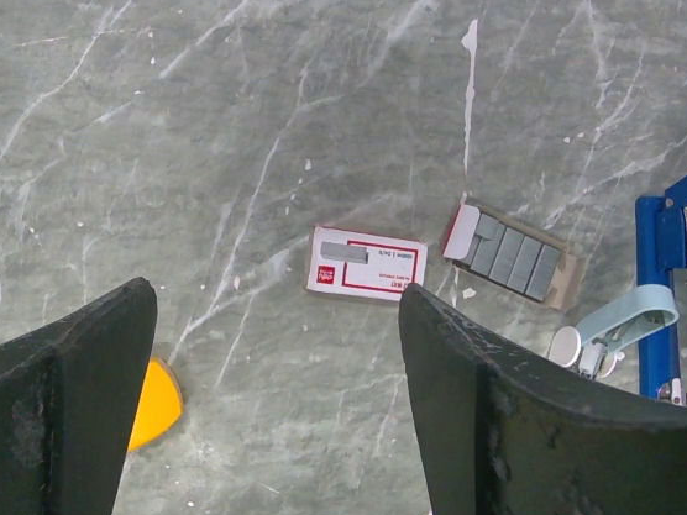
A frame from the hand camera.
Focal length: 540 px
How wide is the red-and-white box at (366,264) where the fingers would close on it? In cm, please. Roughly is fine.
My estimate is 4 cm.

